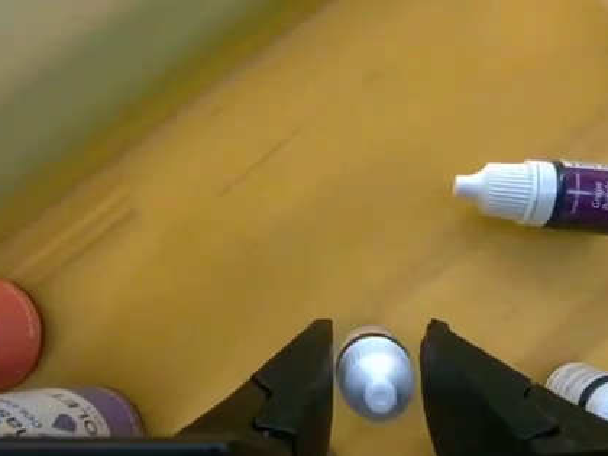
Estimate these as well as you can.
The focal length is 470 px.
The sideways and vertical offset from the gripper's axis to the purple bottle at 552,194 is 0.04 m to the right and 0.03 m up.
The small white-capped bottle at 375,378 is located 0.01 m from the end effector's fingertips.
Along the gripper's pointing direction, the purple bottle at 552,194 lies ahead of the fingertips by 0.02 m.
